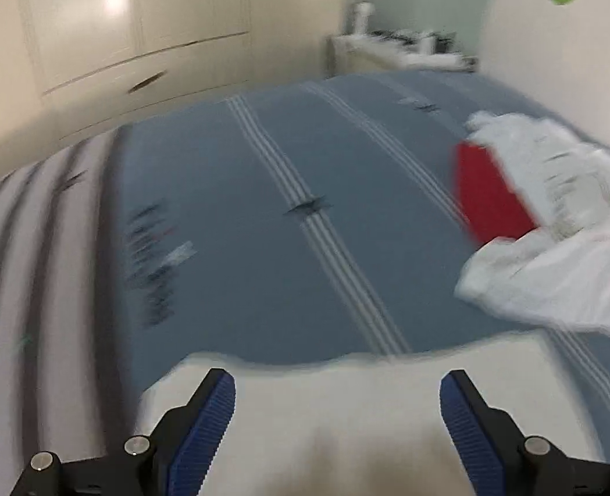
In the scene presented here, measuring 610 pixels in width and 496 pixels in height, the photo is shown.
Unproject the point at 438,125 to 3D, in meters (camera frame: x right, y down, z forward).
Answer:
(0.231, -0.222, 0.582)

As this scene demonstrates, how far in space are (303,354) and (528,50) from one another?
36.32 inches

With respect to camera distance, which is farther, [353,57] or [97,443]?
[353,57]

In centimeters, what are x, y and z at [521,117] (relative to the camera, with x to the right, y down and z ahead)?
(43.2, -28.0, 60.1)

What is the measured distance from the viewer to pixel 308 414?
0.833 ft

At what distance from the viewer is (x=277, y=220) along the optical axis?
39.9 cm

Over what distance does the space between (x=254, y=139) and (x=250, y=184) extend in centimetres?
12.8

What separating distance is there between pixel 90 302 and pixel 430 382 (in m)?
0.358

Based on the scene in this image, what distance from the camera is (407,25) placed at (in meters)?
1.056

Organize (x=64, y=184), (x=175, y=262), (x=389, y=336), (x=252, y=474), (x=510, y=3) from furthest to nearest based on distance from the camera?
(x=510, y=3)
(x=64, y=184)
(x=175, y=262)
(x=389, y=336)
(x=252, y=474)

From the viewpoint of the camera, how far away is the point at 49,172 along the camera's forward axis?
564 mm

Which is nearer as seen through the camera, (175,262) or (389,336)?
(389,336)

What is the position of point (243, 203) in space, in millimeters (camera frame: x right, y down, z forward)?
(-75, -54, 427)

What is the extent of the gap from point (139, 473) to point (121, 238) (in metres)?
0.408

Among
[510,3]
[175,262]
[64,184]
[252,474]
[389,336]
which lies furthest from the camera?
[510,3]

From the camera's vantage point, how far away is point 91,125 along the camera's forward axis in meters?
1.084

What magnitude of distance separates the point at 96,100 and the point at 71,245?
3.002ft

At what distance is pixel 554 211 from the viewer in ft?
1.232

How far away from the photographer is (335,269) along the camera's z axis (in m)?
0.347

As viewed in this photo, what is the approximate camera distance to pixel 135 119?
3.752 feet

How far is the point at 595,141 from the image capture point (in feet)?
2.017

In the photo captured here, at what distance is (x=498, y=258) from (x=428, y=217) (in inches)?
3.82

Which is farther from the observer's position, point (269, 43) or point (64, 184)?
point (269, 43)
